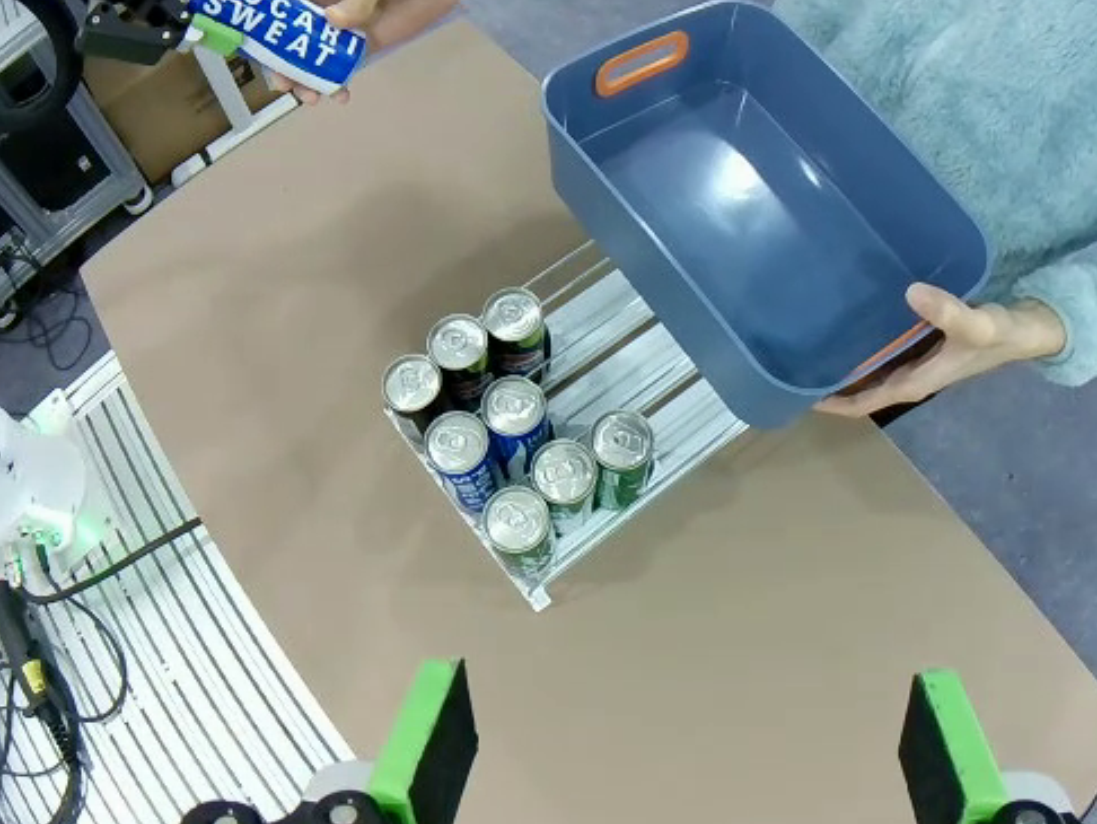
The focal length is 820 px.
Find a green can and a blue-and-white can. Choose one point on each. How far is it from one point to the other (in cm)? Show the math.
Green can: pixel (513, 518), depth ≈ 60.7 cm
Blue-and-white can: pixel (513, 405), depth ≈ 63.3 cm
Difference in the image plane ≈ 8.7 cm
Depth difference = 63.3 - 60.7 = 2.6 cm
Total distance = √(difference in the image plane² + depth difference²) = √(8.7² + 2.6²) = 9.1 cm
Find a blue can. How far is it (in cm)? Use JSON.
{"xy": [283, 30], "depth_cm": 41.7}
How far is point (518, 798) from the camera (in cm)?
67.3
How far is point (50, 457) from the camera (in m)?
0.78
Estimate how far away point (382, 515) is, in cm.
74.0
